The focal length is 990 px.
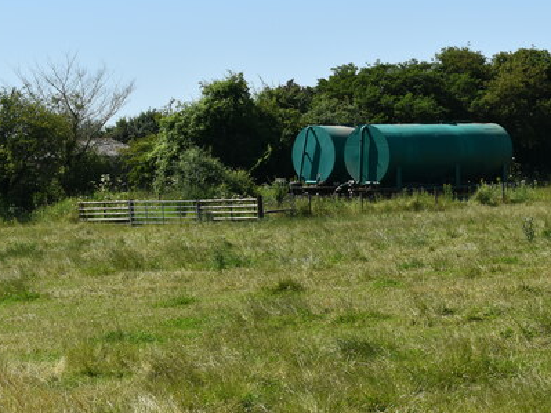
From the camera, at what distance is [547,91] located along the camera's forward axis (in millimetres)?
64392

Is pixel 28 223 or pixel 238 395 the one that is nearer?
pixel 238 395

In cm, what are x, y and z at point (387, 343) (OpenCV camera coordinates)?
(135, 165, 1192)

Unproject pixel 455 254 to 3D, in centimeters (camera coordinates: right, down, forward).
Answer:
(393, 106, 2151)

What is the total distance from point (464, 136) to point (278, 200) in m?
12.3

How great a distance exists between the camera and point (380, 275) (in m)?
19.0

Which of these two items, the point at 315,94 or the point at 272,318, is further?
the point at 315,94

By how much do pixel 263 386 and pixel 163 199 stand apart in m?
34.6

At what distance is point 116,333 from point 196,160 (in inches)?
1274

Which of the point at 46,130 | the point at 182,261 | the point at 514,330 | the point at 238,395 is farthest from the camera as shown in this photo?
the point at 46,130

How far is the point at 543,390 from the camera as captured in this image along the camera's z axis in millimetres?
8990

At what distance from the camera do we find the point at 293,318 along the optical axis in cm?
1452

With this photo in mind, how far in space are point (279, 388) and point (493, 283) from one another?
7.65 metres

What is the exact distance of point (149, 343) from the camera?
13.3 m

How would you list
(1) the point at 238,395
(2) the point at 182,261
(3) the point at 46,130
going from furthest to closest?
(3) the point at 46,130 > (2) the point at 182,261 > (1) the point at 238,395

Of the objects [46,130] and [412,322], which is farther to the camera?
[46,130]

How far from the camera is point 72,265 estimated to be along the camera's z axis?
23409 mm

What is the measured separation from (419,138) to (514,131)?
1821 centimetres

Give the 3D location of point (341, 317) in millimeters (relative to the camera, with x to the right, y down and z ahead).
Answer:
(956, 1593, 14238)

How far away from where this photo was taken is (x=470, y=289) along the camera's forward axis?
16.1 meters

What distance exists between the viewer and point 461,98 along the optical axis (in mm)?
65044

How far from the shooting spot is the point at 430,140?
48.2 metres

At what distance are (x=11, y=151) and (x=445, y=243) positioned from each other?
1367 inches
